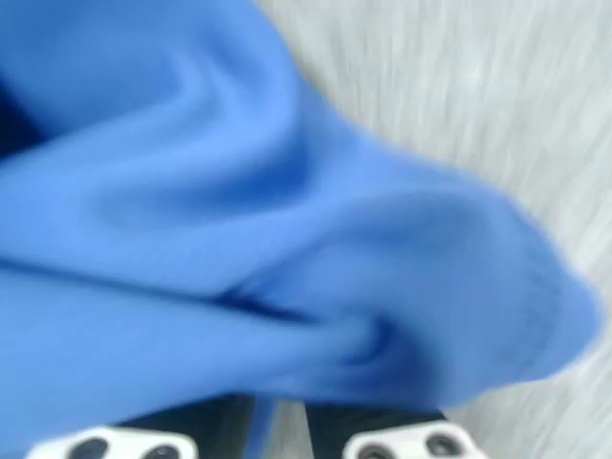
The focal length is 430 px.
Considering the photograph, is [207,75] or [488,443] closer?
[207,75]

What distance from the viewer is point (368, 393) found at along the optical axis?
0.094m

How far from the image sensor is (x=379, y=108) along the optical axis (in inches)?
5.22

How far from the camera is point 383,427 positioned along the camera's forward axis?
8.1 centimetres

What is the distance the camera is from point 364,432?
0.077 metres

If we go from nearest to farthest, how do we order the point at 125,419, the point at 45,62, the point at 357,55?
the point at 125,419 → the point at 45,62 → the point at 357,55

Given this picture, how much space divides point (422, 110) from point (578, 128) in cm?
5.9

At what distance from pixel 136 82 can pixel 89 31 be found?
0.016 m

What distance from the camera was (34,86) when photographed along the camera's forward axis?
0.108 m

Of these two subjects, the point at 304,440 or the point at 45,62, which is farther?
the point at 304,440

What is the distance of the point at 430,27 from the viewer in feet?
0.437

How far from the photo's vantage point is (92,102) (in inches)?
4.38

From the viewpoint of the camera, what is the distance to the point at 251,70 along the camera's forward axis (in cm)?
11.4

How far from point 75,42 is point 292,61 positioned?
55 mm

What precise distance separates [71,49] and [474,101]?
117 mm

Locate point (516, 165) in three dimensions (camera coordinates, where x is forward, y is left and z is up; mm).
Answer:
(146, -68, 22)

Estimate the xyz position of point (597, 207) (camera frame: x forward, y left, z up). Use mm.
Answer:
(155, -101, 8)

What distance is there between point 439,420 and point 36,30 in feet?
0.417

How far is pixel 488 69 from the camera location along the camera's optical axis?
0.457 ft

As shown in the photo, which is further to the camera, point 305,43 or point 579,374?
point 579,374

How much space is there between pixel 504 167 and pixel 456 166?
0.058 feet

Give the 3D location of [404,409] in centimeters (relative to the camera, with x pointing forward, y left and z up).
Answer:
(8.6, -1.8, -3.6)

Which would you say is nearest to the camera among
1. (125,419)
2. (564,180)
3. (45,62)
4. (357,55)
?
(125,419)
